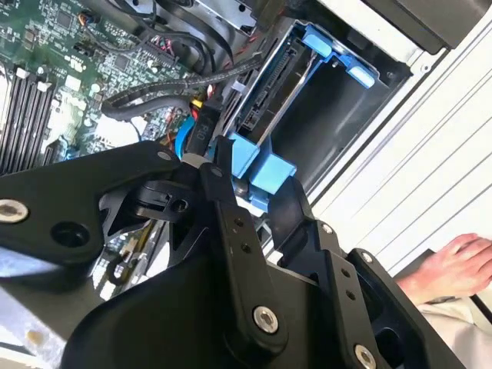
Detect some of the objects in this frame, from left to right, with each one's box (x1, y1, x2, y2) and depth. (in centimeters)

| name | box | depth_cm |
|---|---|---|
| green circuit board | [0, 0, 191, 160] | 29.5 |
| black sleeved cable | [81, 24, 150, 55] | 29.1 |
| black sleeved cable | [101, 54, 263, 114] | 15.9 |
| black sleeved cable | [105, 0, 216, 74] | 30.1 |

